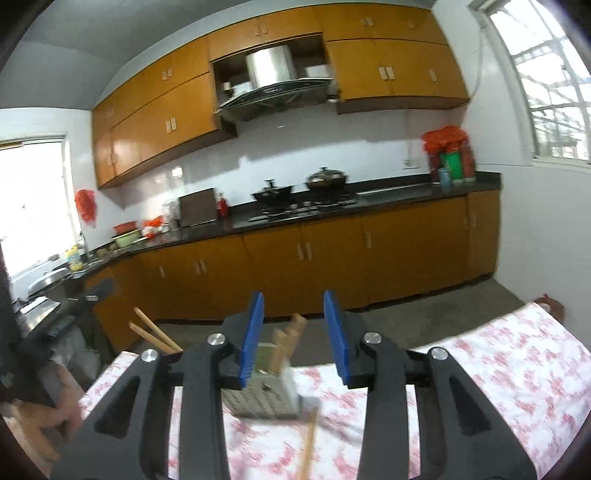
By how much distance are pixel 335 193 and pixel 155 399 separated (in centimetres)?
156.6

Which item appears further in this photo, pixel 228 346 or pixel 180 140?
pixel 180 140

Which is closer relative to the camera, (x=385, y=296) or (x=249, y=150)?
(x=385, y=296)

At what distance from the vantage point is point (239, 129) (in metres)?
1.768

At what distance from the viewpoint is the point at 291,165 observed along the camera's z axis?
1.808 metres

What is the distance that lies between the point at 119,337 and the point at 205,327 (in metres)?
0.767

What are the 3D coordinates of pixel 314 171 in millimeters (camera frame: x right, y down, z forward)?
(172, -571, 1800)

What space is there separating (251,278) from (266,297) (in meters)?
0.172

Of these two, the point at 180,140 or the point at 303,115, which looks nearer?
the point at 180,140

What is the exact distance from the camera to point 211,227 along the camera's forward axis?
5.469ft

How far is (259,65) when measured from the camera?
4.287ft

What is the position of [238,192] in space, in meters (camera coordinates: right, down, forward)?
(-0.482, -0.425, 1.917)

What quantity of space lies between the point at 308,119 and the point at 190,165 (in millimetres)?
1165

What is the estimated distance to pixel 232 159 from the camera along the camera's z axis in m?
1.847

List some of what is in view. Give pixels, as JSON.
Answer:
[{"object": "wooden stick", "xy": [308, 447]}, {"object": "pink-and-white floral tablecloth", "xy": [499, 369]}]

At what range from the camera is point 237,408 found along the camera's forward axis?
30.1 cm

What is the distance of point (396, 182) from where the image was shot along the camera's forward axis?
1.728 metres

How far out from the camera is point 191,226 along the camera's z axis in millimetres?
1923
